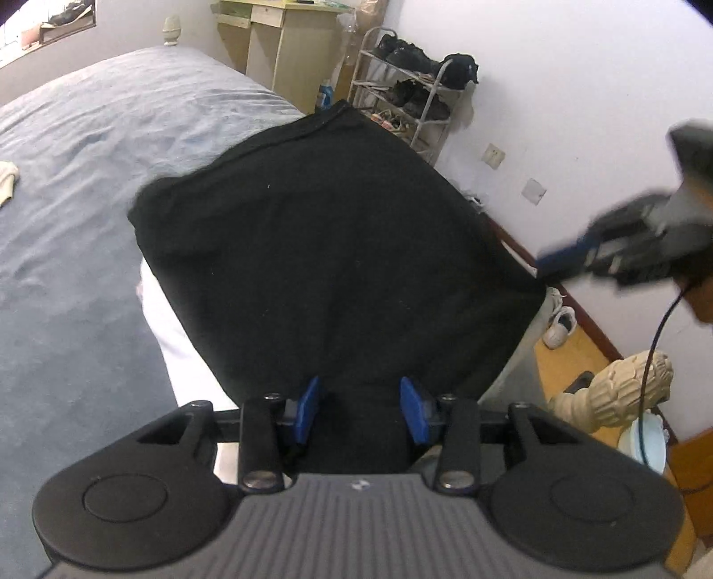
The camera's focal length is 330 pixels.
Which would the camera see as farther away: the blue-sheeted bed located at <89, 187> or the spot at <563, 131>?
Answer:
spot at <563, 131>
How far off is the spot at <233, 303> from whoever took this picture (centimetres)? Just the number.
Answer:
17.0
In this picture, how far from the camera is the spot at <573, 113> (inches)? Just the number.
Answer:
32.9
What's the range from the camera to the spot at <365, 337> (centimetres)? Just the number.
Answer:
17.4
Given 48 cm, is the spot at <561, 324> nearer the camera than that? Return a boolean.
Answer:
false
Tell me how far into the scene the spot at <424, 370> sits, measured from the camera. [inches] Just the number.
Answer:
6.7
